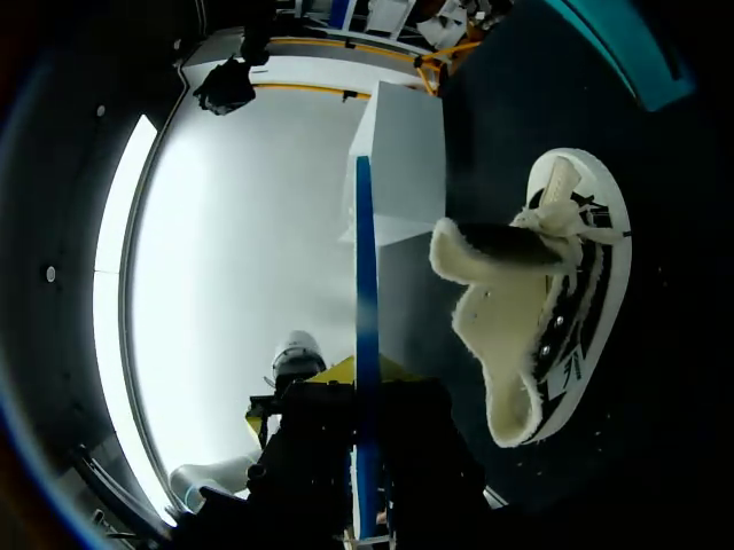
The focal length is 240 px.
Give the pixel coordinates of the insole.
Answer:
(365, 332)

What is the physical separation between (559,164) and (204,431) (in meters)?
2.240

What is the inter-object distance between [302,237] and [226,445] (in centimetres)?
174.0

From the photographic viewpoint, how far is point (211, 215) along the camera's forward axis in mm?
1398

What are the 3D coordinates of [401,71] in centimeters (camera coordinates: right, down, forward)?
(29.0, -174.7, 156.2)

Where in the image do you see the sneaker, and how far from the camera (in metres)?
(549,332), 0.108 metres

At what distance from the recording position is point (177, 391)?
4.085 ft

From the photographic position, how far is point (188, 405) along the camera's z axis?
1258mm

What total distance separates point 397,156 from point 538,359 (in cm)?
36.8

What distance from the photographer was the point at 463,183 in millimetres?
345

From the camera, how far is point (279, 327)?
4.853 feet

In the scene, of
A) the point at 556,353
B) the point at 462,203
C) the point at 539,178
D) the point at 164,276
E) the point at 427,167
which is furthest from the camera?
the point at 164,276

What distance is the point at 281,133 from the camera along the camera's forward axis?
152.8cm

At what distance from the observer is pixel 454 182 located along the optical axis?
1.221ft

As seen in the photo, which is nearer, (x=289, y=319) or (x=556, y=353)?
(x=556, y=353)

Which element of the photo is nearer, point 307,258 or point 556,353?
point 556,353

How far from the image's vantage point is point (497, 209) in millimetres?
271

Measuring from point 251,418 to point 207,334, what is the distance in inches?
61.06

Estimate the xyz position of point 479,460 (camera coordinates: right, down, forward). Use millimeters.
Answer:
(146, 246, 221)
